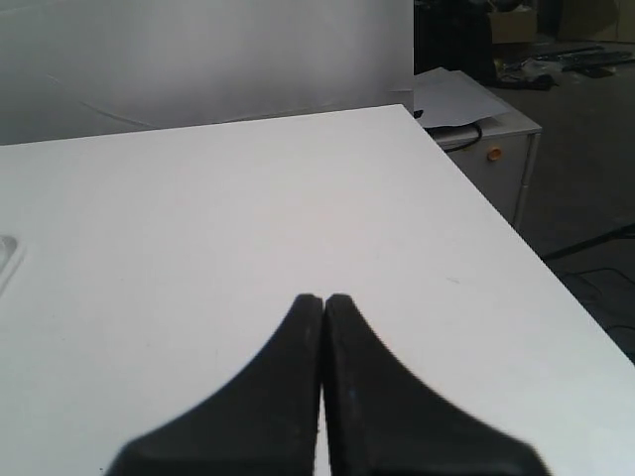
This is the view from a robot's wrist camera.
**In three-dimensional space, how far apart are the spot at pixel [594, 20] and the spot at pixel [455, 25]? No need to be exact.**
1.6 meters

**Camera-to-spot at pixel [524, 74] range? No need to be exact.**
2.9 meters

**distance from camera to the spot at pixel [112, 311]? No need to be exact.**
0.4 meters

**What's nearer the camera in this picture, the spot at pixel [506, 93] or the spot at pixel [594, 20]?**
The spot at pixel [506, 93]

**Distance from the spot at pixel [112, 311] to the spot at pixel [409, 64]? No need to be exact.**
0.6 meters

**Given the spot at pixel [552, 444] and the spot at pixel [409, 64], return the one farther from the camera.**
The spot at pixel [409, 64]

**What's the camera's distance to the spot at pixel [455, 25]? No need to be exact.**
2.4 meters

